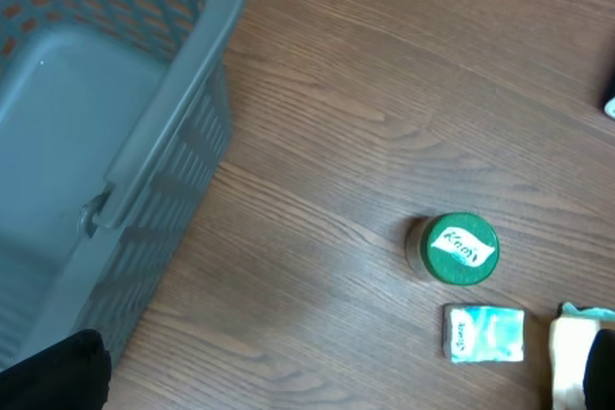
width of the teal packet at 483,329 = 5.3 centimetres
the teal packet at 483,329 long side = 7.7 centimetres
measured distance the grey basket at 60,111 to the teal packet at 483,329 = 48.1 centimetres
